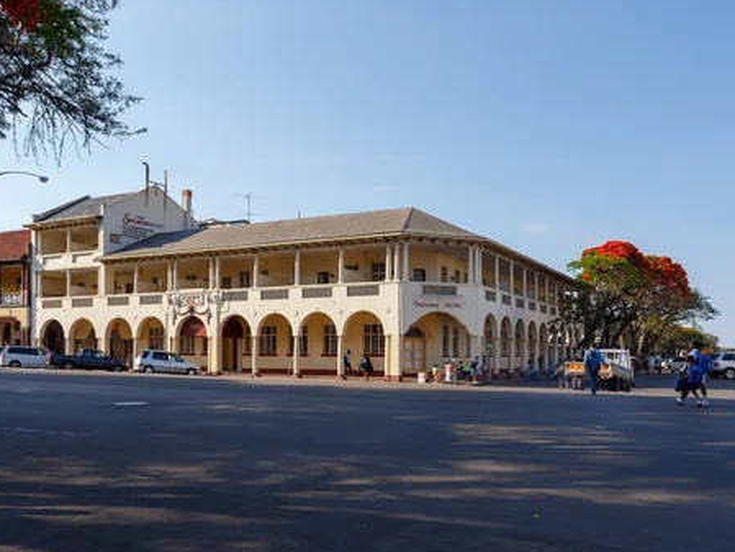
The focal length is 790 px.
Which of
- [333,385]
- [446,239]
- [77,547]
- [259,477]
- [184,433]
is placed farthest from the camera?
[446,239]

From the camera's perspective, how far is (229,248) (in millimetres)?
45375

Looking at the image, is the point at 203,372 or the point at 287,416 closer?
the point at 287,416

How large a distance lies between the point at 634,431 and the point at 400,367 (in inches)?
1040

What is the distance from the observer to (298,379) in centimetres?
4219

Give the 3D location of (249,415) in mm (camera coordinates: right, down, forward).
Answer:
(-2460, 2908, 16740)

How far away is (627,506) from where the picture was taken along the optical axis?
7.81 meters

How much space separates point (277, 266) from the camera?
4763 cm

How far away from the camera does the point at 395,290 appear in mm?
40286

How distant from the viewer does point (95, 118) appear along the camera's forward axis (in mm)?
11786

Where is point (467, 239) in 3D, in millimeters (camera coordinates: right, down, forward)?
(5138, -1852, 40573)

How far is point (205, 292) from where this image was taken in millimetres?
47905

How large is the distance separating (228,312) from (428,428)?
3357 cm

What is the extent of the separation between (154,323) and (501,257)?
911 inches

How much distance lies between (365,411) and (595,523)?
11.3 metres

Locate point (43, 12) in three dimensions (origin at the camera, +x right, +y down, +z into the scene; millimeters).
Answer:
(-4033, -3283, 9927)

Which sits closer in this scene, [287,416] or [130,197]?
[287,416]

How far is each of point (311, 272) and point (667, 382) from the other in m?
21.3

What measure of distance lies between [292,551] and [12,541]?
2342mm

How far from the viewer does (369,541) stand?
21.2ft

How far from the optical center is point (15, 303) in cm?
5705

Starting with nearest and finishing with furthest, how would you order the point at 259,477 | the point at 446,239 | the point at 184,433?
the point at 259,477
the point at 184,433
the point at 446,239
